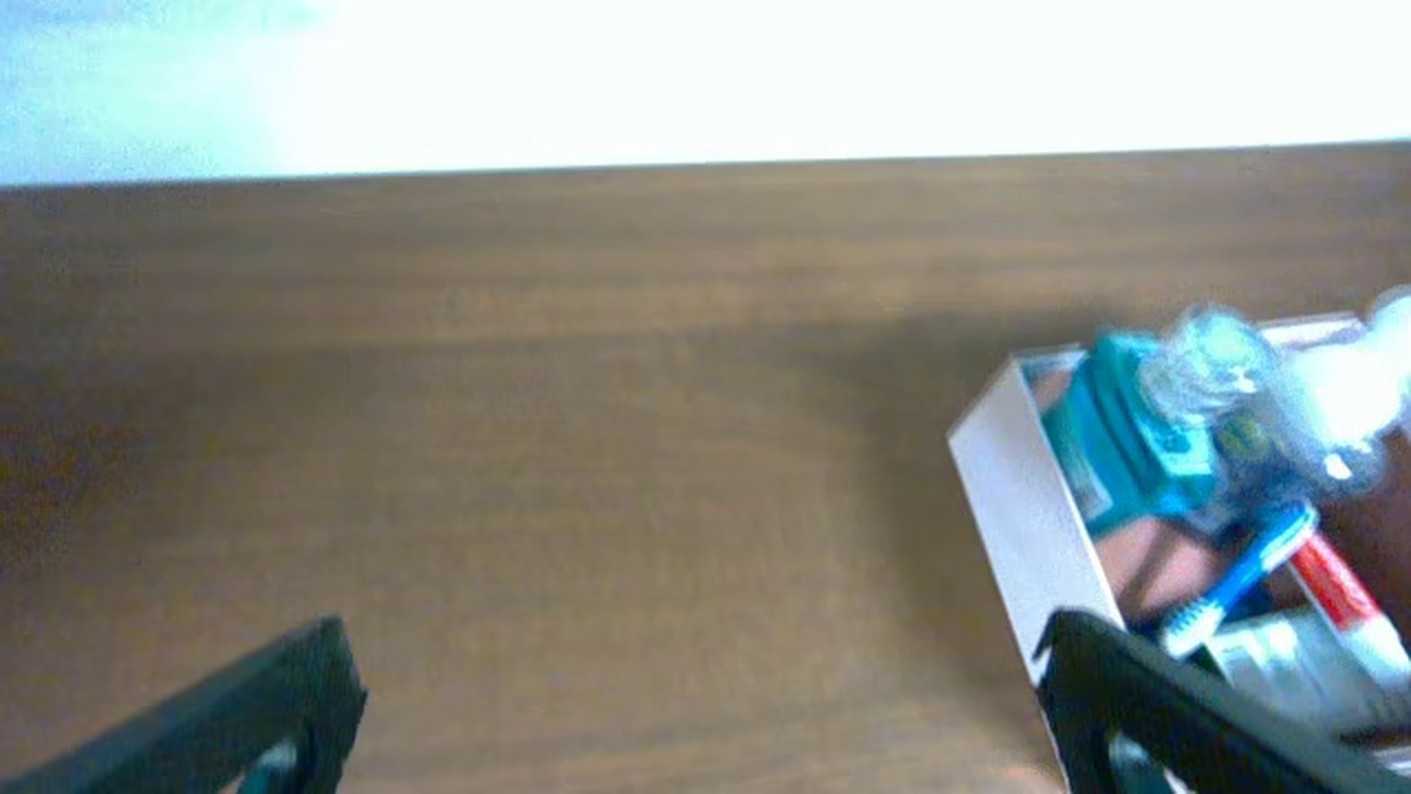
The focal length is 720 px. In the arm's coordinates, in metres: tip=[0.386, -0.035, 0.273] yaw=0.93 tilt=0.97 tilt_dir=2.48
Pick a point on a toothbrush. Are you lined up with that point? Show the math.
Toothbrush: pixel (1286, 521)
Spot straight below the gripper: (685, 759)
Error right in the image: about 0.314 m
Error up in the image: about 0.112 m
Image right, in the arm's axes = (cos(yaw), sin(yaw)) = (cos(0.93), sin(0.93)) = (0.598, 0.802)
Image up, in the arm's axes = (-sin(yaw), cos(yaw)) = (-0.802, 0.598)
Move = error right * image right + error up * image up = 0.314 * (0.598, 0.802) + 0.112 * (-0.802, 0.598) = (0.098, 0.319) m
Goal = tip + move = (0.386, -0.035) + (0.098, 0.319) = (0.484, 0.284) m
Distance to move = sqrt(0.098^2 + 0.319^2) = 0.334 m
Lined up (within 0.02 m)? 0.334 >= 0.02, so no
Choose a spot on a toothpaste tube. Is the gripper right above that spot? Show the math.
Toothpaste tube: pixel (1359, 625)
Spot straight below the gripper: (685, 759)
Error right in the image: about 0.323 m
Error up in the image: about 0.059 m
Image right, in the arm's axes = (cos(yaw), sin(yaw)) = (cos(0.93), sin(0.93)) = (0.598, 0.802)
Image up, in the arm's axes = (-sin(yaw), cos(yaw)) = (-0.802, 0.598)
Move = error right * image right + error up * image up = 0.323 * (0.598, 0.802) + 0.059 * (-0.802, 0.598) = (0.146, 0.294) m
Goal = tip + move = (0.386, -0.035) + (0.146, 0.294) = (0.532, 0.259) m
Distance to move = sqrt(0.146^2 + 0.294^2) = 0.328 m
Lined up (within 0.02 m)? 0.328 >= 0.02, so no
